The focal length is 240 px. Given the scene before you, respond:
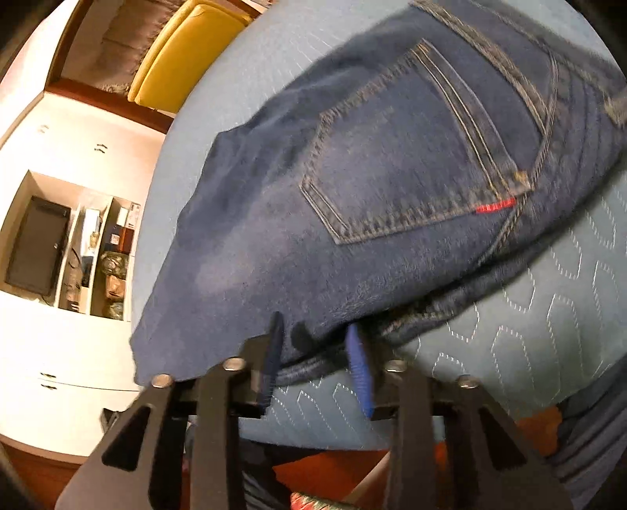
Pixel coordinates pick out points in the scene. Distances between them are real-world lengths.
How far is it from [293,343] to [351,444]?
0.079m

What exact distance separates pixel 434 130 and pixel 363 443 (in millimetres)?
187

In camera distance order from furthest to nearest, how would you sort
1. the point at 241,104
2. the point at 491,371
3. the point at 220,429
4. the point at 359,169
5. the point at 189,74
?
the point at 189,74 > the point at 241,104 > the point at 359,169 > the point at 491,371 > the point at 220,429

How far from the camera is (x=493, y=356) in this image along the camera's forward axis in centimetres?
8.3

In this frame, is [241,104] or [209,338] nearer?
[209,338]

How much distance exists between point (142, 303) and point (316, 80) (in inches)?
25.53

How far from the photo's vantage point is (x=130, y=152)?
1631 mm

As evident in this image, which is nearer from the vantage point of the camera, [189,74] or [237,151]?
[237,151]

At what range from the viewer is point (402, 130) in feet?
0.398

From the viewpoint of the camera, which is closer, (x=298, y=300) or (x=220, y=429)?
(x=220, y=429)

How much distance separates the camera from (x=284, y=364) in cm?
15.3

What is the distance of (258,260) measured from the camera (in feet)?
0.578

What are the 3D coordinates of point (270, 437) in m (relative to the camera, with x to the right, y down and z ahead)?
(-0.039, 0.154, 0.166)

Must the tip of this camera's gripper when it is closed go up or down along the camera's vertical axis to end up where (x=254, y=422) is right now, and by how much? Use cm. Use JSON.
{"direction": "down", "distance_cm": 10.9}

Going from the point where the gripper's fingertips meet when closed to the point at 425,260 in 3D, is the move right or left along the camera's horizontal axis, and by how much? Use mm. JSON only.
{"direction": "right", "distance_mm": 49}

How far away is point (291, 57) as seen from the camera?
27.8cm

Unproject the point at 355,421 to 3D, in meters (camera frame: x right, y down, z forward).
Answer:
(0.024, 0.096, 0.120)

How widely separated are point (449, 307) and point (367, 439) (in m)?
0.093

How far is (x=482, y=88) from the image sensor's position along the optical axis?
8.9 cm

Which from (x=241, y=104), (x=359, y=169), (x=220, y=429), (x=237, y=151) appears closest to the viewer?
(x=220, y=429)

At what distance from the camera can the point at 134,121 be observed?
1.657m

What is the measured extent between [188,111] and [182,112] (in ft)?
0.705

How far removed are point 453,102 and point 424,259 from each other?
0.097 meters

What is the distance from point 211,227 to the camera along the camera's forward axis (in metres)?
0.252

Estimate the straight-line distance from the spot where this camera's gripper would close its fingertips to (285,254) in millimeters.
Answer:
53

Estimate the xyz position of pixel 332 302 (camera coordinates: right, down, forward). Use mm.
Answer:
(10, 23, 128)

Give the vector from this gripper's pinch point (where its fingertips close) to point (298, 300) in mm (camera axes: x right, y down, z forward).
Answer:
(-11, -12, 17)
